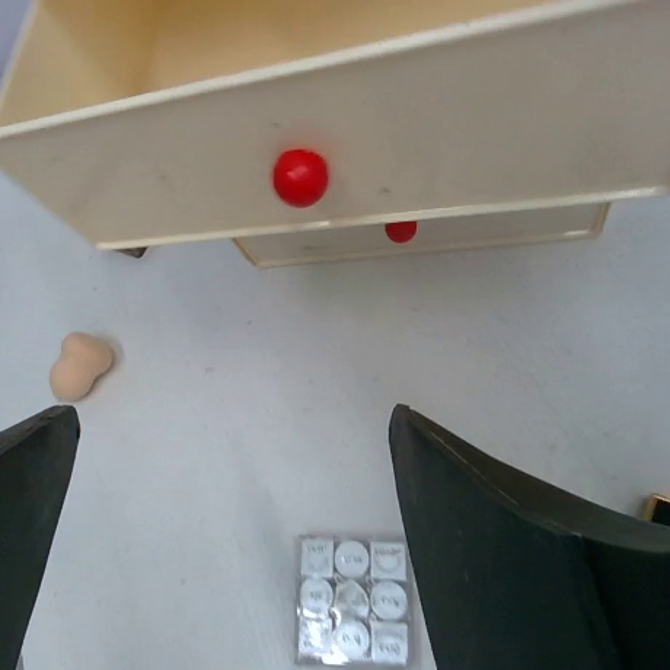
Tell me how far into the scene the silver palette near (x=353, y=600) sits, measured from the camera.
315mm

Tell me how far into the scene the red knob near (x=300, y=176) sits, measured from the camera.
180mm

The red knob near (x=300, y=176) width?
18mm

